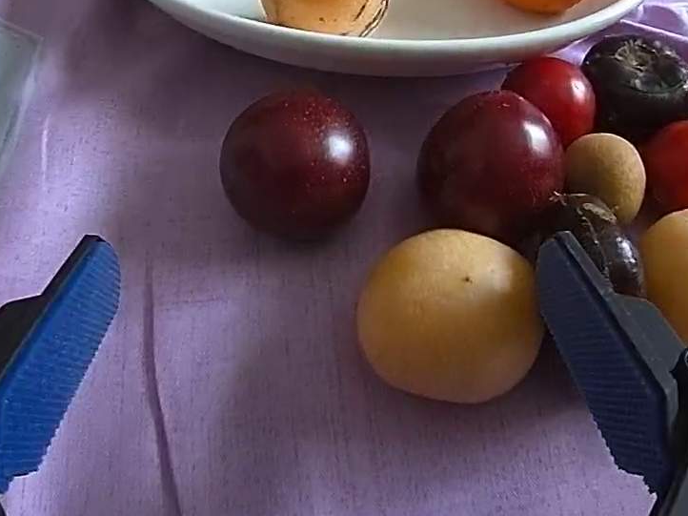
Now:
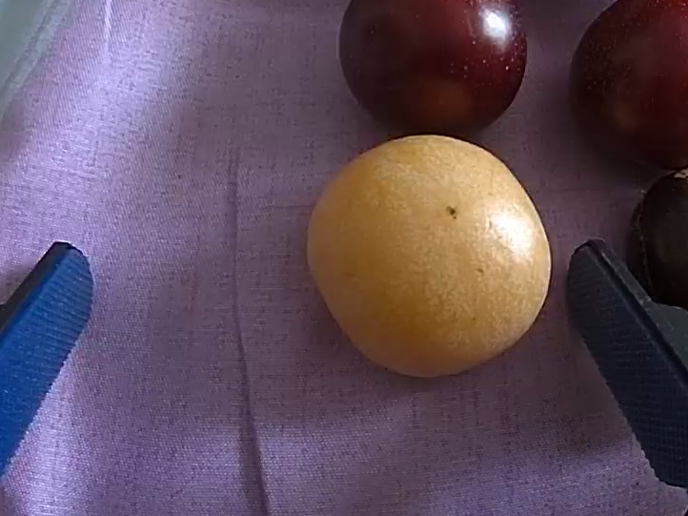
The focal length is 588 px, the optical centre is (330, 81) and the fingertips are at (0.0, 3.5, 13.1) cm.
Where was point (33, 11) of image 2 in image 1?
out of view
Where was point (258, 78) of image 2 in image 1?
[166, 198]
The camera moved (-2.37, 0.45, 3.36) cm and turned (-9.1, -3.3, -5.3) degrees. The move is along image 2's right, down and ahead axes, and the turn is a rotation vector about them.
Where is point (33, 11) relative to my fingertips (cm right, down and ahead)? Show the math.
In image 1: out of view, so can't triangulate
Estimated depth ≈ 15.4 cm
Right of the camera ≈ -8.6 cm
Down from the camera ≈ -2.0 cm
Offset = (right, down, depth) − fingertips = (-8.6, -2.0, 15.4) − (0.0, 3.5, 13.1) = (-8.6, -5.5, 2.3) cm
Would closing now pinch that exact spot? no
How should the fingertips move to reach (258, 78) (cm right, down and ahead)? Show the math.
In image 1: (166, 198)
Lens distortion: too large to triangulate
Estimated depth ≈ 14.3 cm
Right of the camera = (x − centre x) × depth ÷ focal length = (258 − 330) × 14.3 ÷ 588 = -1.8 cm
Down from the camera = (y − centre y) × depth ÷ focal length = (78 − 81) × 14.3 ÷ 588 = -0.1 cm
Offset = (right, down, depth) − fingertips = (-1.8, -0.1, 14.3) − (0.0, 3.5, 13.1) = (-1.8, -3.6, 1.2) cm
Would closing now pinch that exact spot? no
